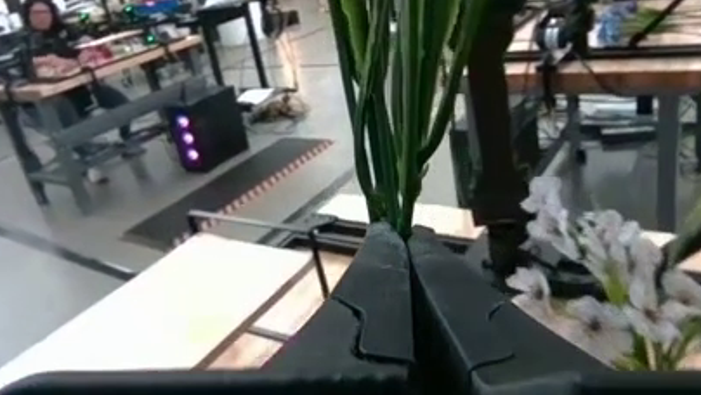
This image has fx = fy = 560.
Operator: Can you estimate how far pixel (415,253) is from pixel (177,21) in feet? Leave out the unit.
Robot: 13.9
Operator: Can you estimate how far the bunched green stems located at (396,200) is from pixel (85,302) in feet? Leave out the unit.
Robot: 9.4
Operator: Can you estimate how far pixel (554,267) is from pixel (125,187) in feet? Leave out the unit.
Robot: 11.7
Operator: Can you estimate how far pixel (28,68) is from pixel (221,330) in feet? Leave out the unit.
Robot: 11.4
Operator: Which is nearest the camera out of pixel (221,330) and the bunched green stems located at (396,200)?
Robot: bunched green stems located at (396,200)
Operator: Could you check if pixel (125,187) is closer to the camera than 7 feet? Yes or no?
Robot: No
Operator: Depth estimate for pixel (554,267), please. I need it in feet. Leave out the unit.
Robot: 2.4
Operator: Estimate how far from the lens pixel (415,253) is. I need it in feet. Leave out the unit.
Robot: 0.3
